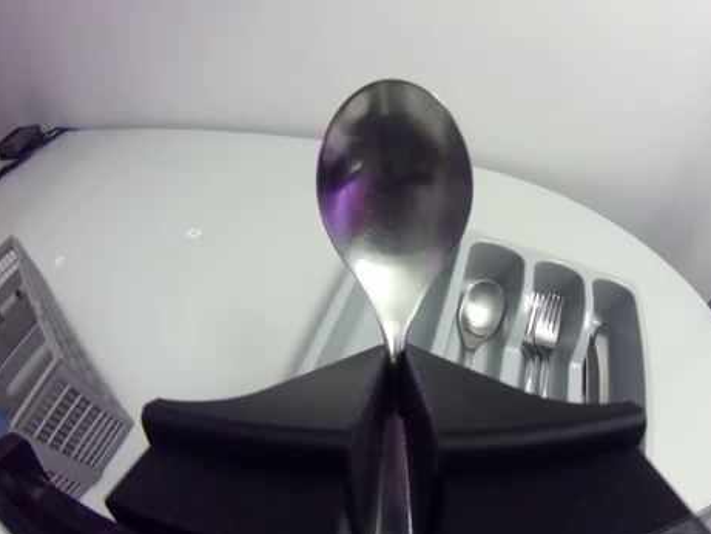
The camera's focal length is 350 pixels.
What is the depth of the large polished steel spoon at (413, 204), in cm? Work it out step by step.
True size ≈ 4.5 cm
Edge pixels: (333, 246), (473, 174)
Apparent size = √((473 − 333)² + (246 − 174)²) = 157 px
Depth = focal length × true size ÷ apparent size = 350 × 4.5 ÷ 157 = 10.0 cm
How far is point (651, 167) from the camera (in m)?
0.485
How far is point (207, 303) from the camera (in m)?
0.315
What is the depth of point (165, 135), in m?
0.558
